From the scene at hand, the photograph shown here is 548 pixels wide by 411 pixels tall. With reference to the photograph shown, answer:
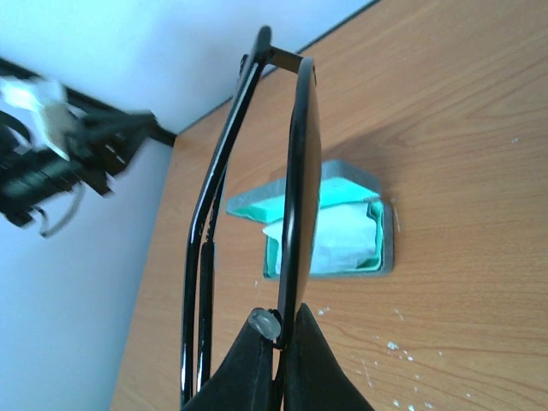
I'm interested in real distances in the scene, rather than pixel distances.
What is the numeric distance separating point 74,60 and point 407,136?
66.3cm

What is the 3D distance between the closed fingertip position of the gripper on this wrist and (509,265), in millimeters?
201

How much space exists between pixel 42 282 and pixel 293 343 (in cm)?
79.4

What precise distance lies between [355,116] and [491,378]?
0.271 m

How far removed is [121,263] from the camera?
2.585 feet

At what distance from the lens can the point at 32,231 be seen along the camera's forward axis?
0.690 metres

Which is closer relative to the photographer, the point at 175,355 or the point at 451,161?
the point at 451,161

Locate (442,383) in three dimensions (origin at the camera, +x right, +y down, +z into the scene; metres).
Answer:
(0.118, 0.125, 0.232)

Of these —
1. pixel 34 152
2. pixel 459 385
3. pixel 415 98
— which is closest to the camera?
pixel 459 385

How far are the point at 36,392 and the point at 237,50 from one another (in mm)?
761

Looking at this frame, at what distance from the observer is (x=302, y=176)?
0.261 feet

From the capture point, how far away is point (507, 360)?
0.208 meters

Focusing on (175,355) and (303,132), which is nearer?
(303,132)

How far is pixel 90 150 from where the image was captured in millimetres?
368

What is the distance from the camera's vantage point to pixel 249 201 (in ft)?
1.110

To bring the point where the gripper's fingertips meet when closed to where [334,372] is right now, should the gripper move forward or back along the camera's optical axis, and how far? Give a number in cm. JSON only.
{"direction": "back", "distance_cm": 3.6}

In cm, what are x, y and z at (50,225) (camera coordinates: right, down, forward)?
(-47.9, 4.7, 71.0)

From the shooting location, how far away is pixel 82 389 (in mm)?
705

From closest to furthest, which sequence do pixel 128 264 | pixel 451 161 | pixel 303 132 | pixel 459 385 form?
pixel 303 132 → pixel 459 385 → pixel 451 161 → pixel 128 264

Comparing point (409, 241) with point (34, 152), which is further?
point (34, 152)

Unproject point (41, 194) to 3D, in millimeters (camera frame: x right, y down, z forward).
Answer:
(-271, -11, 388)

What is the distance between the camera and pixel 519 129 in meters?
0.241

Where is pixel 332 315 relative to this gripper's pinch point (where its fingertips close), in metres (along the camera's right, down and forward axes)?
(0.055, 0.074, 0.225)

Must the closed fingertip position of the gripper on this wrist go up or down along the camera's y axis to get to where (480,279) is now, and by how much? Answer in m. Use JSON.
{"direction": "down", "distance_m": 0.020}

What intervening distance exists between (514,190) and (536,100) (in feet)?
0.224

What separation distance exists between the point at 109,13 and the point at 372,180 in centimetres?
51.1

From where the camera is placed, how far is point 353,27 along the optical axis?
0.426 meters
